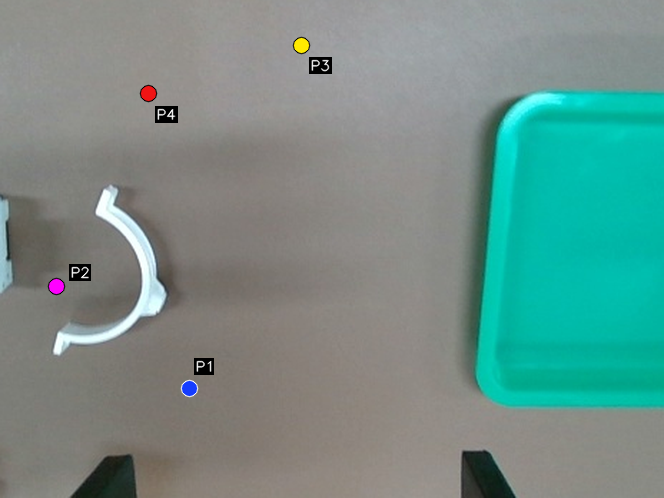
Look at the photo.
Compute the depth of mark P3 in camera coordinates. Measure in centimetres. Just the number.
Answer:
42.3
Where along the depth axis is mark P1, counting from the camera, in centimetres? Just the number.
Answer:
49.9
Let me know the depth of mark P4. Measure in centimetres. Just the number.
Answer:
43.1
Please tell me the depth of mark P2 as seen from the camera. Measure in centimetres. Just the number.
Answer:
47.2
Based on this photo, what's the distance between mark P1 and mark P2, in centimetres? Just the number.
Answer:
14.5
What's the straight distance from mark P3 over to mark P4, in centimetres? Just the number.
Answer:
12.4
